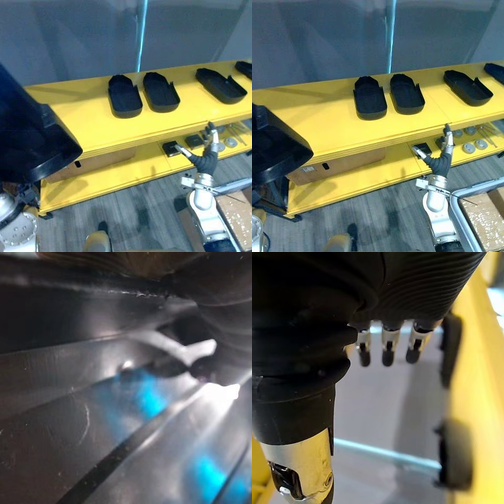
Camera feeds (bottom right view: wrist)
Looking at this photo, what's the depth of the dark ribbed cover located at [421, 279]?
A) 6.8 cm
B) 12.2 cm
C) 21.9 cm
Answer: A) 6.8 cm
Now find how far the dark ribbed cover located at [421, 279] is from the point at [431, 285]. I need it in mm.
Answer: 7 mm
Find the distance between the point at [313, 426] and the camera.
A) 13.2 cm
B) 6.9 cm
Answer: B) 6.9 cm
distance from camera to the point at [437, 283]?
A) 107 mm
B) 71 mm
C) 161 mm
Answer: B) 71 mm
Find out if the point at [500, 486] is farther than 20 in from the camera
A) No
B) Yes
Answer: A) No
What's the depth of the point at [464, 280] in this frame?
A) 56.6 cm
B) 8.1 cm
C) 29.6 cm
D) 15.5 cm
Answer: B) 8.1 cm
